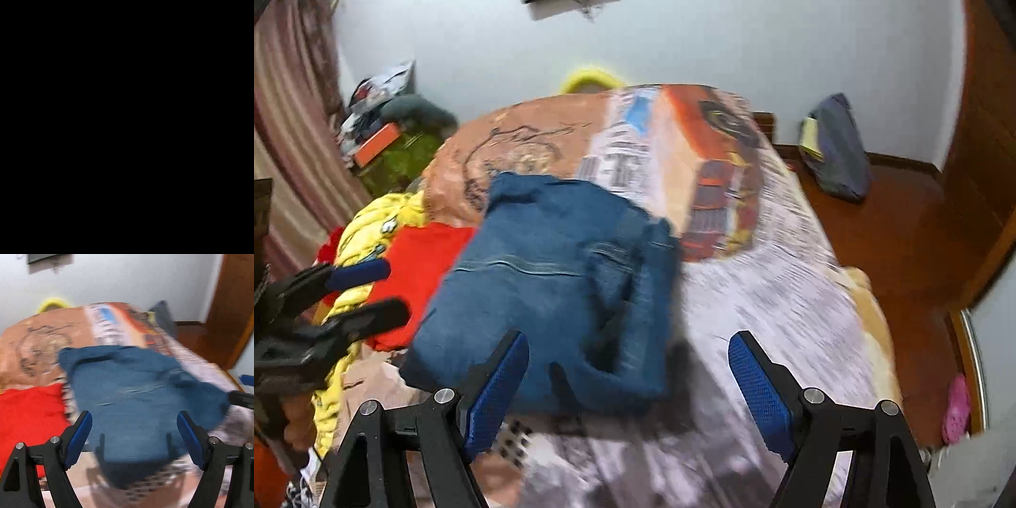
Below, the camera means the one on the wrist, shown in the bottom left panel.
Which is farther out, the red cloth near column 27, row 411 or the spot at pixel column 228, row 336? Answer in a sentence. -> That's the spot at pixel column 228, row 336.
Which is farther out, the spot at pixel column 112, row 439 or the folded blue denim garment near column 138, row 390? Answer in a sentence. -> That's the folded blue denim garment near column 138, row 390.
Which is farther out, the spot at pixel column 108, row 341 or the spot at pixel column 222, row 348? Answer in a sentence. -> That's the spot at pixel column 222, row 348.
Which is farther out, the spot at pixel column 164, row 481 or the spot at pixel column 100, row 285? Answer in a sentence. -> That's the spot at pixel column 100, row 285.
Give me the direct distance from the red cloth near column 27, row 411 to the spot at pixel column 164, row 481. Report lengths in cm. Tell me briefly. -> Approximately 32.3cm.
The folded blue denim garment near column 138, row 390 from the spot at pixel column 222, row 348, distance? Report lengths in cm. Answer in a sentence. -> It's about 195.2cm.
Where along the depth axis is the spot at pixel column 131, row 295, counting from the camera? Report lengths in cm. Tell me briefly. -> About 120.6cm from the camera.
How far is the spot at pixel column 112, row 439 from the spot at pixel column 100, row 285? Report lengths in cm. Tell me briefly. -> 131.8cm
